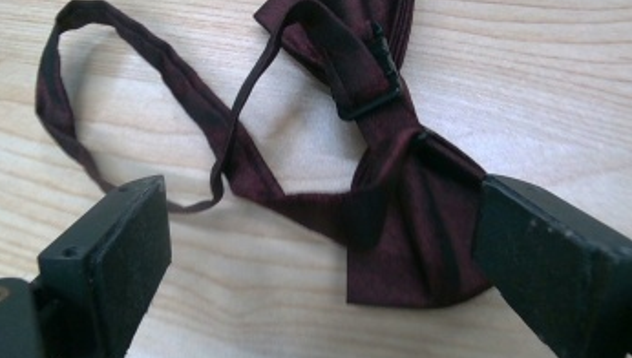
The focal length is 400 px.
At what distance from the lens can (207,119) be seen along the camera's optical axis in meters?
0.14

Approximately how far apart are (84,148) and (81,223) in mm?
93

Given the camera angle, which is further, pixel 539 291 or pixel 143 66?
pixel 143 66

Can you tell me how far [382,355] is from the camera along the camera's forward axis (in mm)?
127

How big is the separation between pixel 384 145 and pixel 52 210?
0.13 m

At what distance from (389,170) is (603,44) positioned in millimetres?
85

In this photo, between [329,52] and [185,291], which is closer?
[329,52]

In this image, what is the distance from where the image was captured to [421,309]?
0.415 ft

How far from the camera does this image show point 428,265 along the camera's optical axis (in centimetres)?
10.4

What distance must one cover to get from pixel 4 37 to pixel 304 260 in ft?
0.52

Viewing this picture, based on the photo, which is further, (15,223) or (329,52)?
(15,223)

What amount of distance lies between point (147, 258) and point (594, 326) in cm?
8.3

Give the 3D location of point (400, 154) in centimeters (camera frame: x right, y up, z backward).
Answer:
(2.2, 0.6, -10.6)

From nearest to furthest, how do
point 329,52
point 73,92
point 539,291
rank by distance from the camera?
point 539,291
point 329,52
point 73,92

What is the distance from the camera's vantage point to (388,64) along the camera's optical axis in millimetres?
110

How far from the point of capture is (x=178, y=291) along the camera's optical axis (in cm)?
13.8

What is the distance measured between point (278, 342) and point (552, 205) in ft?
0.30

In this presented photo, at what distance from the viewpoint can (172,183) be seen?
14.3 centimetres

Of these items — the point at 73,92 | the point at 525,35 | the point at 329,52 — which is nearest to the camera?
the point at 329,52

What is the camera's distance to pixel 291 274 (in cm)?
13.3

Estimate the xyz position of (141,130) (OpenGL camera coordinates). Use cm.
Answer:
(-6.7, 1.8, -14.7)

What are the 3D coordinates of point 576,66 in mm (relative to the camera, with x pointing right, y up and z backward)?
(82, 35, -130)

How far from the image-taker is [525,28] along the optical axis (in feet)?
0.44
